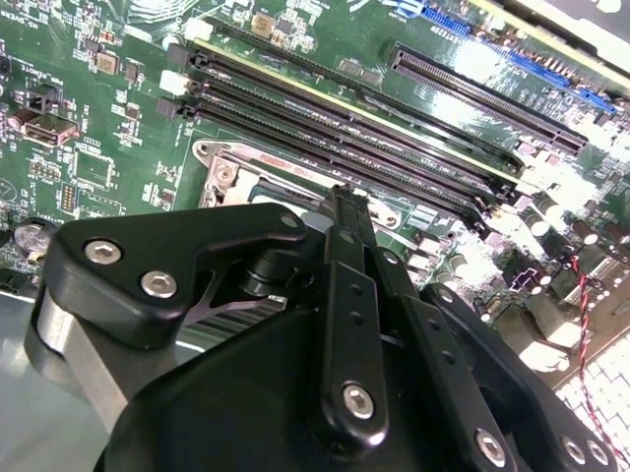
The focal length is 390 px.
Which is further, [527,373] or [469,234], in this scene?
[469,234]

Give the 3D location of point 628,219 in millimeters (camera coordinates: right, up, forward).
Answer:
(154, 6, 189)

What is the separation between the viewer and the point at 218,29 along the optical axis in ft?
0.457

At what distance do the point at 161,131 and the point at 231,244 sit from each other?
0.321 feet

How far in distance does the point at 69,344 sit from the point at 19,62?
13.9 cm

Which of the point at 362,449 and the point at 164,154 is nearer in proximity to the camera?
the point at 362,449

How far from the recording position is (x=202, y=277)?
0.096 metres

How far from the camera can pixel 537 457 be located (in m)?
0.081

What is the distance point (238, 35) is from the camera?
141 millimetres

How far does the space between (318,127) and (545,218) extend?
0.396 feet

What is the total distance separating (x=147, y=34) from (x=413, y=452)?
16.1 centimetres

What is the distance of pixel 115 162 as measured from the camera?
6.97 inches

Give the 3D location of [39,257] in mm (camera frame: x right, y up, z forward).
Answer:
(-142, -13, 200)

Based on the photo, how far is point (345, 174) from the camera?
17.3cm

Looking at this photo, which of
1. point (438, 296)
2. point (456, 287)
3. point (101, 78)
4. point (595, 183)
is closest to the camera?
point (438, 296)

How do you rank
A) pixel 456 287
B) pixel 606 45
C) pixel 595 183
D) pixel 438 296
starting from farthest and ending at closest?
pixel 456 287, pixel 595 183, pixel 438 296, pixel 606 45

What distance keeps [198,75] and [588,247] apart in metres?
0.198

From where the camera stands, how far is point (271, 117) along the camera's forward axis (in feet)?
0.527

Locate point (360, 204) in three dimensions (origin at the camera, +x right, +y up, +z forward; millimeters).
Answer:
(19, 12, 157)

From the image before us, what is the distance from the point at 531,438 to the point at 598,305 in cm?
14.8

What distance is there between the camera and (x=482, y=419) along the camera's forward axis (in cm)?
7.2

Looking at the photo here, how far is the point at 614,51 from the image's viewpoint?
0.086 m
